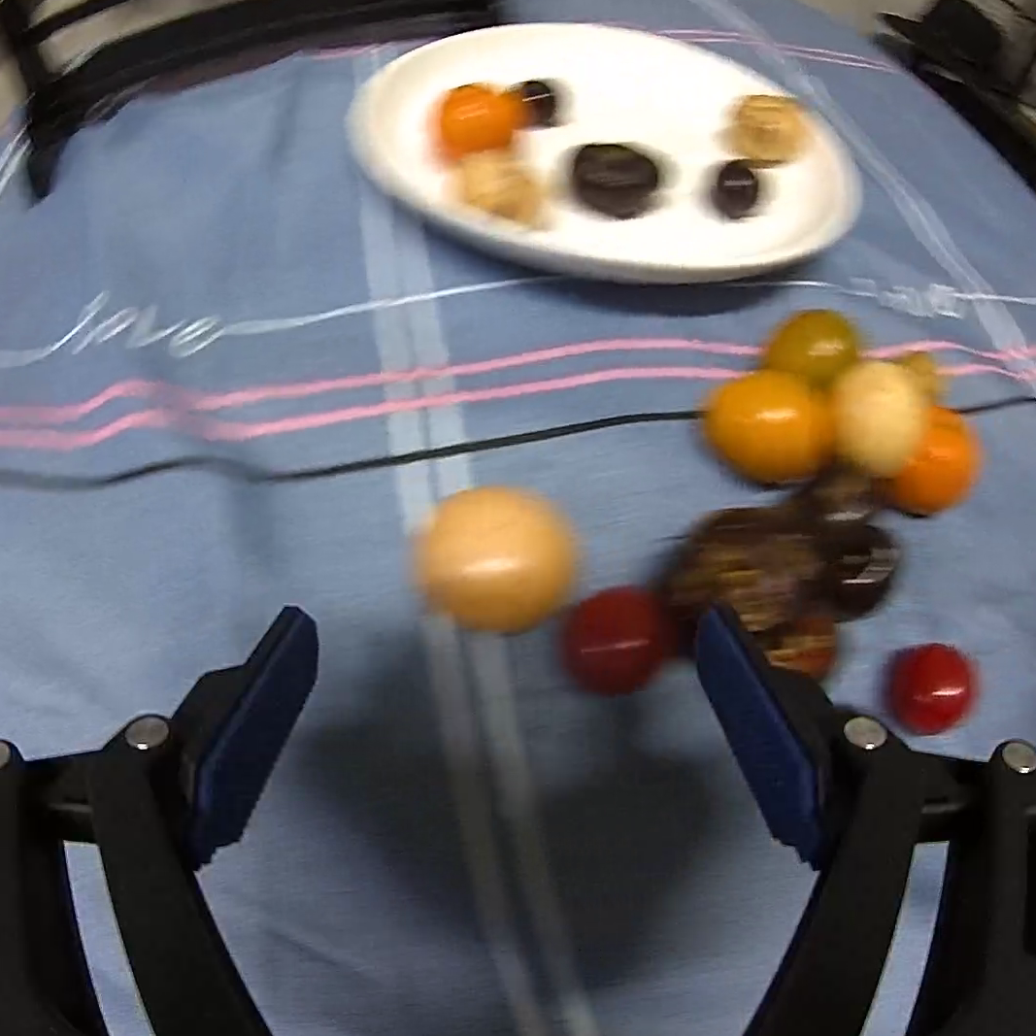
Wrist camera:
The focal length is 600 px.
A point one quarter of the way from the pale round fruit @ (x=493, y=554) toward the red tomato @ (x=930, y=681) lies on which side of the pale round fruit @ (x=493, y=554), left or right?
Right.
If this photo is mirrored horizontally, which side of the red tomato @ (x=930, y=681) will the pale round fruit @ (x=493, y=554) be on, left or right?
Right.
